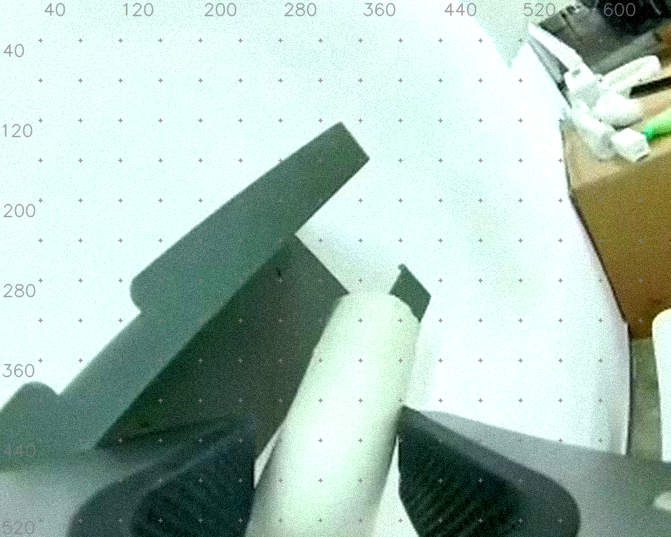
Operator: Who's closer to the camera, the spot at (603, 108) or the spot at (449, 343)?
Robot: spot at (449, 343)
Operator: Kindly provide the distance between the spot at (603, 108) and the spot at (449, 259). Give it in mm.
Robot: 977
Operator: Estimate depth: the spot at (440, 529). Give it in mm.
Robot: 69
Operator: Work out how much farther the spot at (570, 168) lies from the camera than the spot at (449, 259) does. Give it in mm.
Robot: 459
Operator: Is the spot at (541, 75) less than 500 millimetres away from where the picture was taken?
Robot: no
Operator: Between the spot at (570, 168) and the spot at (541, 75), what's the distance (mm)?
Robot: 730
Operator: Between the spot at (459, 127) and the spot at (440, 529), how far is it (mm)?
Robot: 421
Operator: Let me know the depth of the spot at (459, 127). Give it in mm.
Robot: 373
